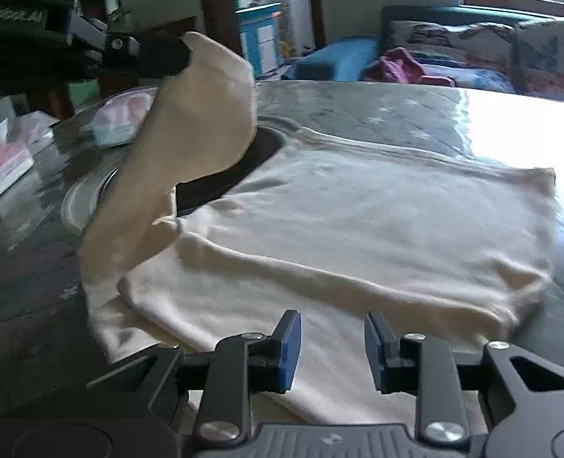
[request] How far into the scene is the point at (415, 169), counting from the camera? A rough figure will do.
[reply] 35 cm.
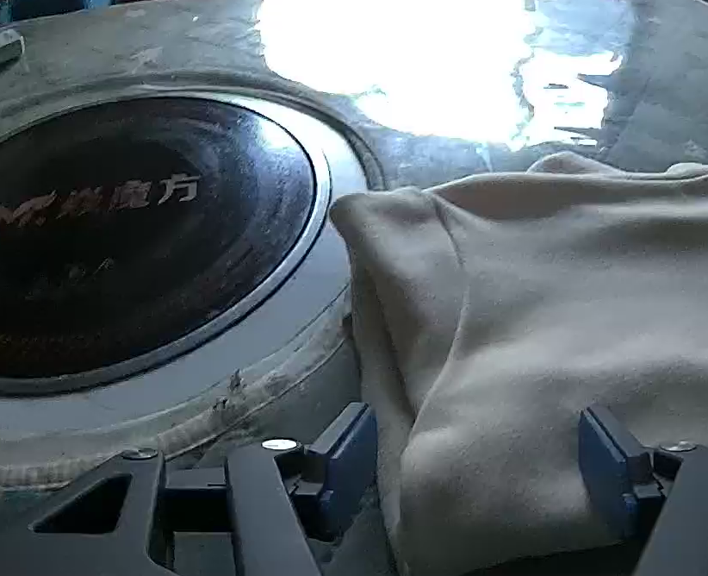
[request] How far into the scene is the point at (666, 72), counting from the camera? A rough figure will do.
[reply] 44 cm.
